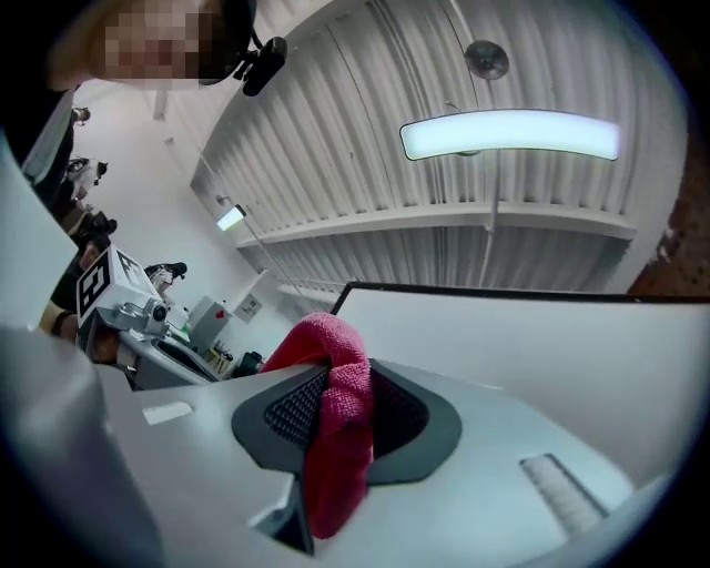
From where this photo was taken, how far away is the surface at (477, 340)? A rough figure will do.
It's 213 mm away.
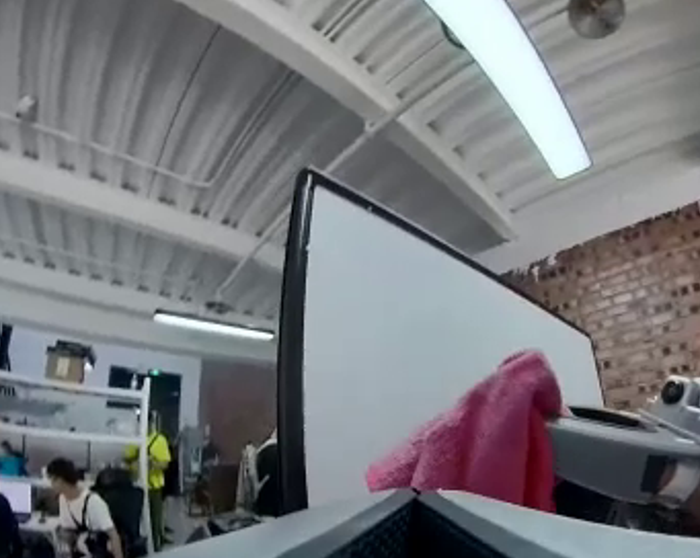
From where this photo was taken, how far away is the surface at (284, 360)? A rough figure will do.
It's 273 mm away.
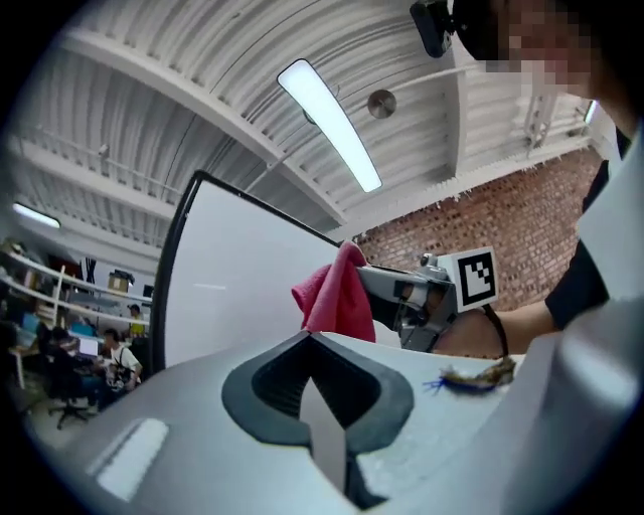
From where this photo was taken, how far away is the surface at (397, 188)? A rough figure will do.
It's 1883 mm away.
